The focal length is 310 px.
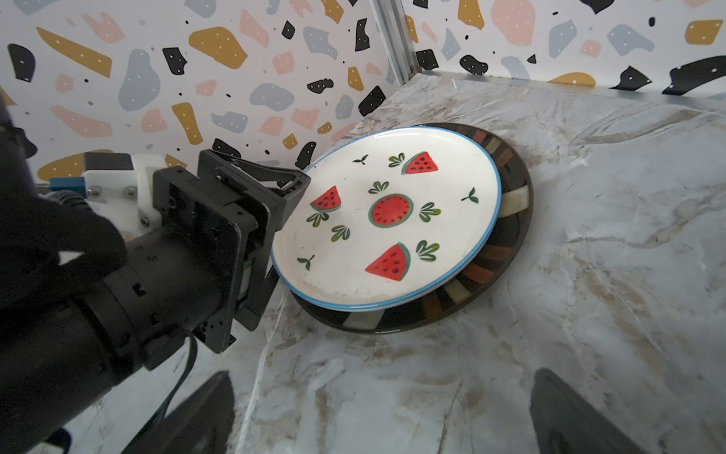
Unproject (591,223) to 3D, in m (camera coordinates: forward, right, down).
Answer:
(0.212, 0.168, -0.002)

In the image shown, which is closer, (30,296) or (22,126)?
(30,296)

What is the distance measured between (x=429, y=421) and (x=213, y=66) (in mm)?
433

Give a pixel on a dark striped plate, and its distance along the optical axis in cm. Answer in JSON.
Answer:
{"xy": [510, 205], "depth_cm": 22.4}

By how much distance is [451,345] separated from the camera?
20.4 cm

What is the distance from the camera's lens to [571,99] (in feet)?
0.983

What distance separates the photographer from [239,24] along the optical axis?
0.392 metres

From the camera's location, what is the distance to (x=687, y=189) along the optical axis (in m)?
0.198

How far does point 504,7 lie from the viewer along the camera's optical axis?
34.4 cm

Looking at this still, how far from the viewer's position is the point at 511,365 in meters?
0.181

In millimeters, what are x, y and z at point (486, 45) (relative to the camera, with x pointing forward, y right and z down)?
(395, 169, -233)

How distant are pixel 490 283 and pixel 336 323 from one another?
10.7cm

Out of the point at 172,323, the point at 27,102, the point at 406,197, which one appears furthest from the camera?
the point at 27,102

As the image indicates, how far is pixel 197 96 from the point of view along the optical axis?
39.9 centimetres

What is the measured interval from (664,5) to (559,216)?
206 mm

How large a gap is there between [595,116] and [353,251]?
26.0 cm

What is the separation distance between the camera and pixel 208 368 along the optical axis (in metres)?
0.280

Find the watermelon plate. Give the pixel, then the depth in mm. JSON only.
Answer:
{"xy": [392, 211], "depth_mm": 277}

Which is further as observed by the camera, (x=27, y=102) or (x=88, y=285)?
(x=27, y=102)

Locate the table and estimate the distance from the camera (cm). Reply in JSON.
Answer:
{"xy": [661, 225], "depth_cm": 19.1}
